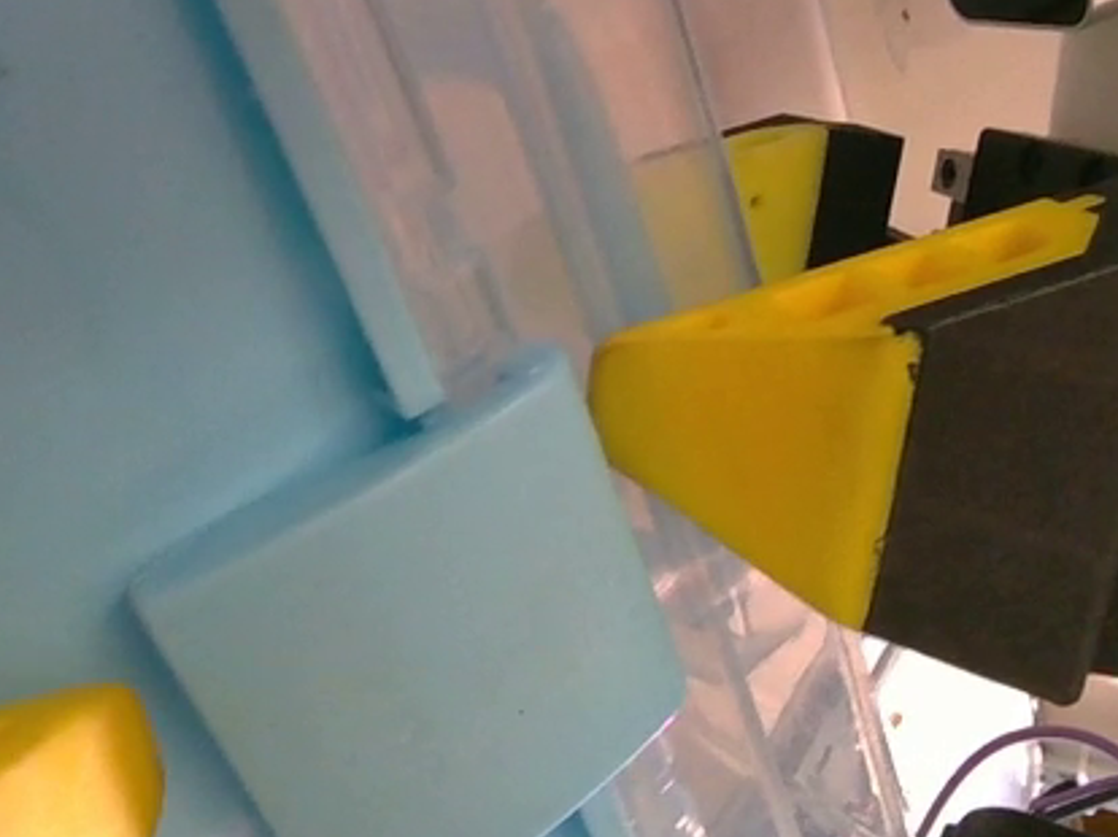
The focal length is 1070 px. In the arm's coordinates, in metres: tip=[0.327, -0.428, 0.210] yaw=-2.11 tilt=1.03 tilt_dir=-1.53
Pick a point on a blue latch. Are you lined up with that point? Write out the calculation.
Blue latch: at (409, 654)
Spot straight below the gripper: (437, 679)
Error right in the picture: about -0.002 m
Error up in the picture: about 0.003 m
Picture right, in the arm's axes = (cos(yaw), sin(yaw)) = (cos(-2.11), sin(-2.11)) = (-0.513, -0.858)
Picture up, in the arm's axes = (-sin(yaw), cos(yaw)) = (0.858, -0.513)
Move = error right * picture right + error up * picture up = -0.002 * (-0.513, -0.858) + 0.003 * (0.858, -0.513) = (0.004, 0.000) m
Target = tip + move = (0.327, -0.428) + (0.004, 0.000) = (0.331, -0.428) m
Distance to move = sqrt(0.004^2 + 0.000^2) = 0.004 m
Lined up (within 0.02 m)? 0.004 < 0.02, so yes
